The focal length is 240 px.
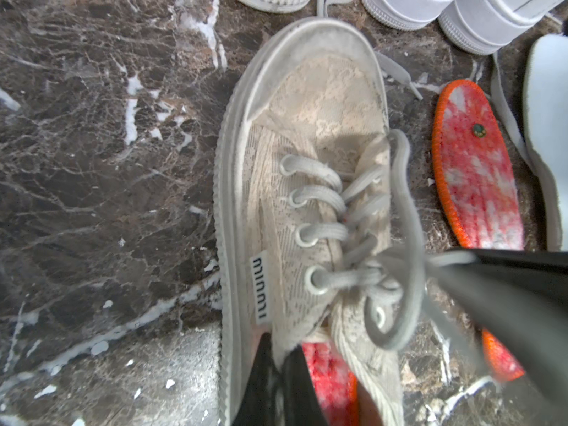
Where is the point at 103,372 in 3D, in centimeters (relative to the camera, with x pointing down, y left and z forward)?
(7.9, 9.5, 12.3)

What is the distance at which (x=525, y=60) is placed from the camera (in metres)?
0.25

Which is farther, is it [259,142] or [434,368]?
[434,368]

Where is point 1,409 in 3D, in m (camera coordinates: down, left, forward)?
(0.088, 0.135, 0.110)

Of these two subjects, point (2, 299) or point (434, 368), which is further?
point (434, 368)

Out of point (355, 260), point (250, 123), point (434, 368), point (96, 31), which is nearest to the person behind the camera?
point (355, 260)

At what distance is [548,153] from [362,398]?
0.28 m

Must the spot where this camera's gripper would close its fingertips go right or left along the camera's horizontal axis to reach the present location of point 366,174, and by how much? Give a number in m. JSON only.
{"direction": "right", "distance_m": 0.040}

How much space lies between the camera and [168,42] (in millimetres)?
144

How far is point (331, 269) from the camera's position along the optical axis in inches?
3.38

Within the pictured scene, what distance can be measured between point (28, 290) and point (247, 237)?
11.7 cm

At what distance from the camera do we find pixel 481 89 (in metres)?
0.23

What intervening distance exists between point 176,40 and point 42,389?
19.4 cm

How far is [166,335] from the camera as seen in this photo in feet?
0.44

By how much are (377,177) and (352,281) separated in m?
0.05

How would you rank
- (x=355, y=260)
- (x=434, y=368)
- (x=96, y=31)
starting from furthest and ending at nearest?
(x=434, y=368), (x=96, y=31), (x=355, y=260)

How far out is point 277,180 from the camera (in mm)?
101

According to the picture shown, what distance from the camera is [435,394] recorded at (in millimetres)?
189

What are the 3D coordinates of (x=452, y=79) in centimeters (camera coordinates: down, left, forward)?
(-11.3, -15.1, 21.9)

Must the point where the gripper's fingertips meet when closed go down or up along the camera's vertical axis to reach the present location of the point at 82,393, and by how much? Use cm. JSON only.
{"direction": "down", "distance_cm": 3.9}

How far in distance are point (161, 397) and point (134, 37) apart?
0.20 meters

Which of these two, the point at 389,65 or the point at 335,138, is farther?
the point at 389,65

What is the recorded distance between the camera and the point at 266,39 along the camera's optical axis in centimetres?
16.4

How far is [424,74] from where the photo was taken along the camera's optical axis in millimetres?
209

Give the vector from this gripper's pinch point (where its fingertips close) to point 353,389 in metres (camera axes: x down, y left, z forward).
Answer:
(0.017, -0.031, 0.001)

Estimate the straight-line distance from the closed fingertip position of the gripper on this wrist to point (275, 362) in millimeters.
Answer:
21

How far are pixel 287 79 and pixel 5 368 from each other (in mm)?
189
